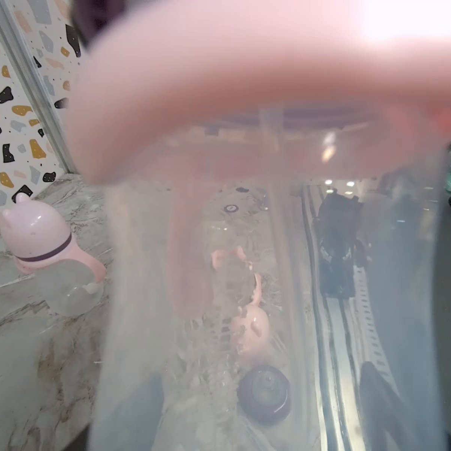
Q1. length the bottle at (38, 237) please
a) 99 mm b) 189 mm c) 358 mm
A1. b

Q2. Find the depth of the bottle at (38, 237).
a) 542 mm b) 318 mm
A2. b

